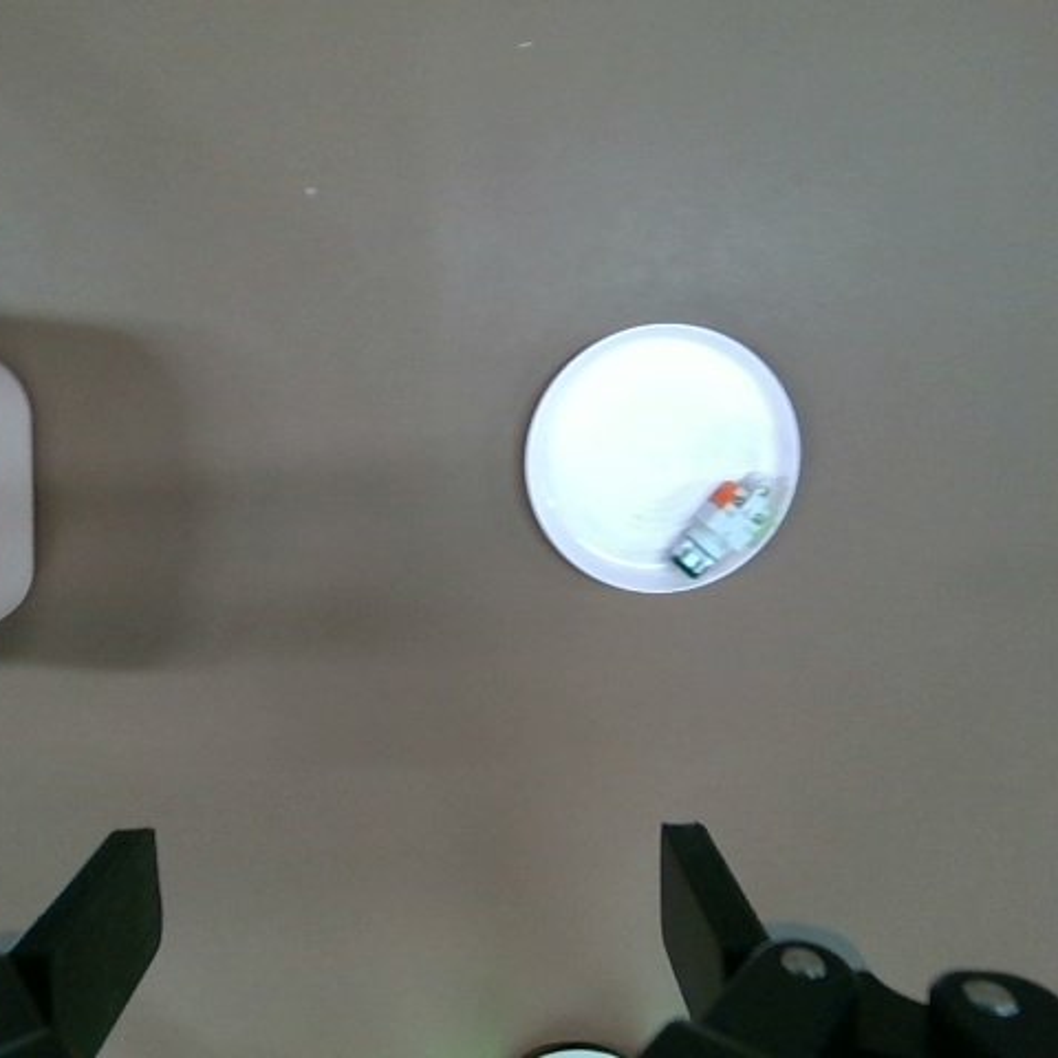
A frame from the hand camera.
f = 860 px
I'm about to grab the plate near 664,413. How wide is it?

7.4 inches

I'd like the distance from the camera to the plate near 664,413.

23.2 inches

